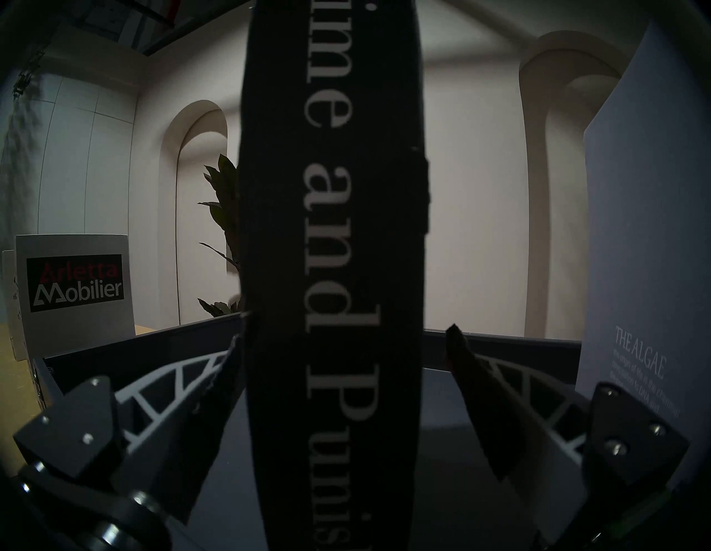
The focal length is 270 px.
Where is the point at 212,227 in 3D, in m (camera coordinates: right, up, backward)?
(-1.101, 0.386, -2.067)

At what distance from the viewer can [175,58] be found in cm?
189.7

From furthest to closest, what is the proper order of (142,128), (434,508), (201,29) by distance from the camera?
1. (142,128)
2. (201,29)
3. (434,508)

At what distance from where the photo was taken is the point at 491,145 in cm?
120.3

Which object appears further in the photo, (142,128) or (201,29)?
(142,128)

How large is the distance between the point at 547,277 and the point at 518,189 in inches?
19.57

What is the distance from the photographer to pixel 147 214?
81.54 inches

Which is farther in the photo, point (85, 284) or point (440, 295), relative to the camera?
point (440, 295)

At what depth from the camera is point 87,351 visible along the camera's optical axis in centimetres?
26.2

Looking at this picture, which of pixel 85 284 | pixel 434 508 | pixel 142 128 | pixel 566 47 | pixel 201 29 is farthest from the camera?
pixel 142 128

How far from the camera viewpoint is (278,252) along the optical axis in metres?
0.063

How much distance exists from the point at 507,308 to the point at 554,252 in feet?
1.392

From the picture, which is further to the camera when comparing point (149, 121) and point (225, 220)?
point (149, 121)

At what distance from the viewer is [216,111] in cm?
200.1

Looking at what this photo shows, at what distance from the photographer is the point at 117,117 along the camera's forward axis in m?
1.909

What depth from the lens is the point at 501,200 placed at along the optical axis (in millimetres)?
1207

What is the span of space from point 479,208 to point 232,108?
1732 mm

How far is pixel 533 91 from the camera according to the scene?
4.117 feet

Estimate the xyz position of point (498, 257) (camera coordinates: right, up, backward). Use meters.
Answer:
(0.691, 0.092, -1.229)

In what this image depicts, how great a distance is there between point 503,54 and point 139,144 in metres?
2.798

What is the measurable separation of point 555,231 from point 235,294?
195.6 cm

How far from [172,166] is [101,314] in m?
2.366

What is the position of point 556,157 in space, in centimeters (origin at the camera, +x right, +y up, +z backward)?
(107.6, 63.0, -125.4)
